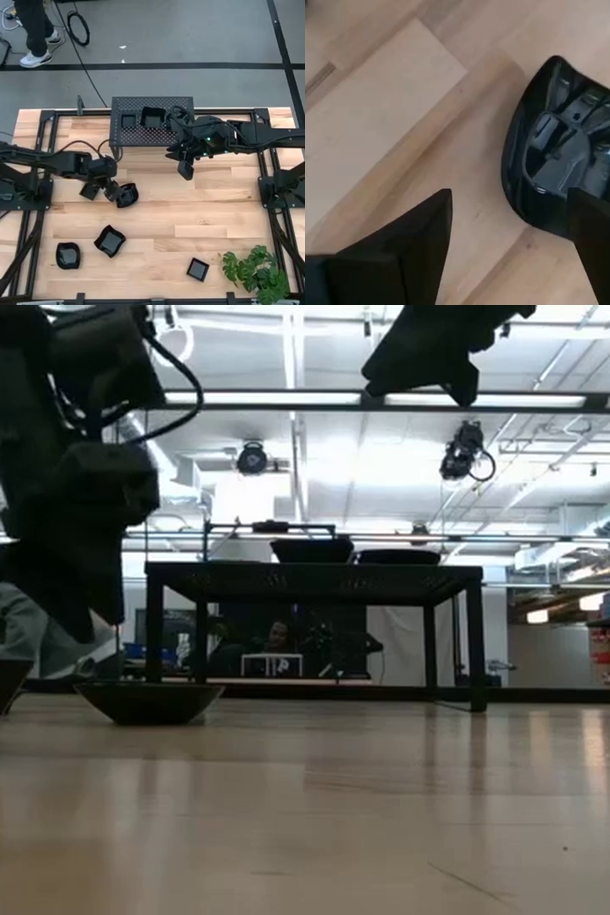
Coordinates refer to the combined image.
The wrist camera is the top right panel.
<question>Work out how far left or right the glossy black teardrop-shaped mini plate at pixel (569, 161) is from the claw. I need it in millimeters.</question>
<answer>33 to the right</answer>
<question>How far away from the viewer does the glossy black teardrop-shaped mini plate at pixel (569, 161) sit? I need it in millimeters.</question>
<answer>144</answer>
